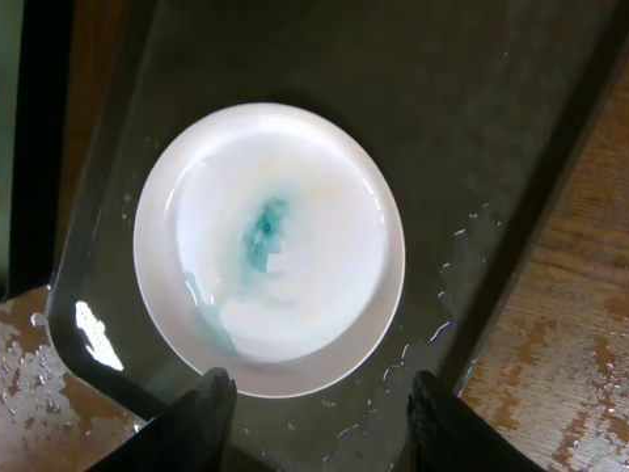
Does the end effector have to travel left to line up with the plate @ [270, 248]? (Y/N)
Y.
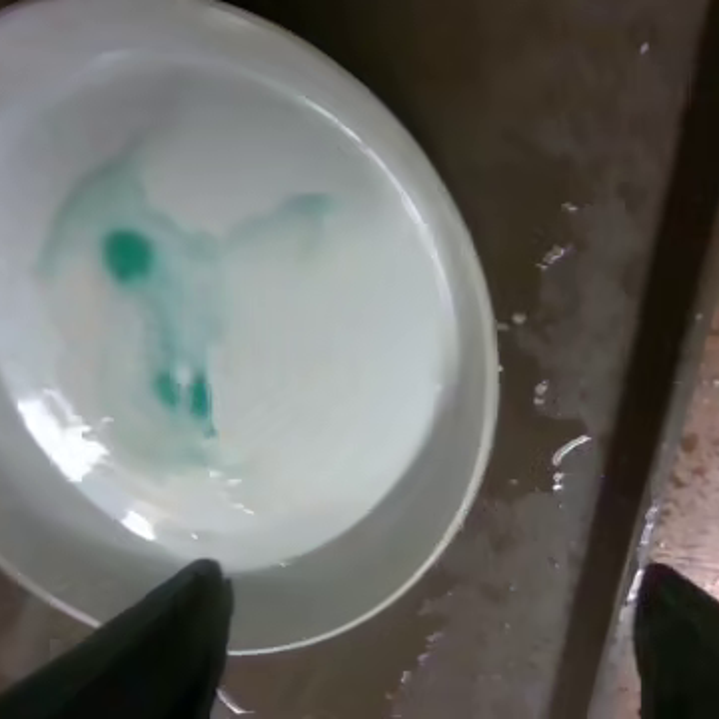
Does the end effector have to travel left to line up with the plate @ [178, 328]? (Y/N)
Y.
